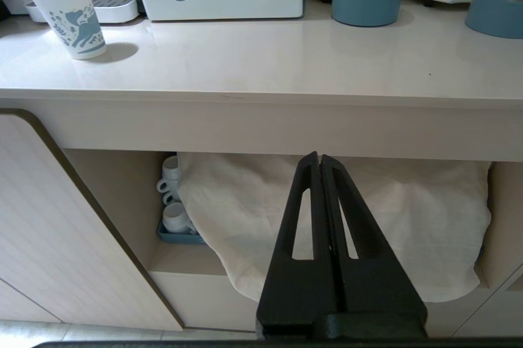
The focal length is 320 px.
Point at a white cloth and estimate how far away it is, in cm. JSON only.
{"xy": [424, 195], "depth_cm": 65.7}
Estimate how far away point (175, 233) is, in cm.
79.0
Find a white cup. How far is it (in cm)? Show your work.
Pixel: (176, 221)
Edge pixels: (168, 205), (182, 232)
Span in the image = √((182 − 168)² + (232 − 205)²) = 30 px
Real span ≈ 7.6 cm
Distance from the camera = focal length × real span / span in the image = 320 × 7.6 / 30 = 81.1 cm
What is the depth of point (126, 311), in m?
0.911
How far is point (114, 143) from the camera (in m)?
0.469
